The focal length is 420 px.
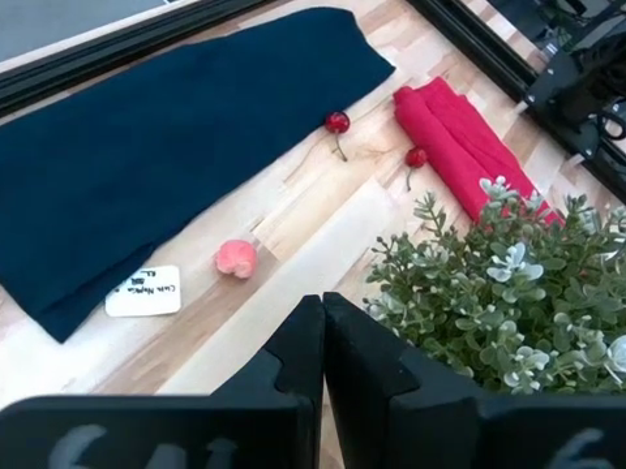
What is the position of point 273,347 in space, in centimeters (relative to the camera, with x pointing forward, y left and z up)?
(7.4, 0.7, -2.0)

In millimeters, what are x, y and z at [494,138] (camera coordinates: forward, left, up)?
(554, -229, 122)

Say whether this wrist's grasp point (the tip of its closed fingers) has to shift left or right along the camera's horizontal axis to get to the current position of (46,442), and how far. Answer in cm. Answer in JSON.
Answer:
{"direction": "left", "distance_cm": 2.5}

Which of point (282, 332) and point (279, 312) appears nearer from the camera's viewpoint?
point (282, 332)

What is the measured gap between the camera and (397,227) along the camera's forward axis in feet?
1.39

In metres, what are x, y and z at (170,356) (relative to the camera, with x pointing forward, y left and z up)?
(0.275, 0.096, -0.082)

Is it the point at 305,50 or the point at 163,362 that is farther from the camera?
the point at 305,50

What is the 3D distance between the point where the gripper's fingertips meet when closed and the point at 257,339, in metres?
0.21

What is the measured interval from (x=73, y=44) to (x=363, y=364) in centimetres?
40.1

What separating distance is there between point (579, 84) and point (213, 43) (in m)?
0.49

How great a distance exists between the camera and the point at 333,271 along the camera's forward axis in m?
0.36

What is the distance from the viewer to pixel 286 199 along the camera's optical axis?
0.38m

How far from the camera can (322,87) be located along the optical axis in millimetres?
459

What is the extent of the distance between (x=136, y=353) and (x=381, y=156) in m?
0.31

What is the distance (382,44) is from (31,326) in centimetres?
50.9

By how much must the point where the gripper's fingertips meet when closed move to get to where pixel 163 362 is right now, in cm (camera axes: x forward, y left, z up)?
(16.2, 10.1, -6.5)

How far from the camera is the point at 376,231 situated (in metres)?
0.41

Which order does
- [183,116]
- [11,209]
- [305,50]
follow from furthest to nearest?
1. [305,50]
2. [183,116]
3. [11,209]

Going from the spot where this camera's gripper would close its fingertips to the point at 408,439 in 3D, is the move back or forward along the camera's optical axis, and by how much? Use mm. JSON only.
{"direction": "back", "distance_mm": 56}

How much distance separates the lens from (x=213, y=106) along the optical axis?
0.38 metres

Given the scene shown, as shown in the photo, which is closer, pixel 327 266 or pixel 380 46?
pixel 327 266

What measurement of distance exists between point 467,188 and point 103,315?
381mm

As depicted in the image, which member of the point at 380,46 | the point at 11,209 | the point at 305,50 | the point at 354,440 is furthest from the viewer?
the point at 380,46

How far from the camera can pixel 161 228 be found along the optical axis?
30.9cm

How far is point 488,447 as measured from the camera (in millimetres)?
37

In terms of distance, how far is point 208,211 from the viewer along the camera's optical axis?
336mm

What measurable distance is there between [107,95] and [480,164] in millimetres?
409
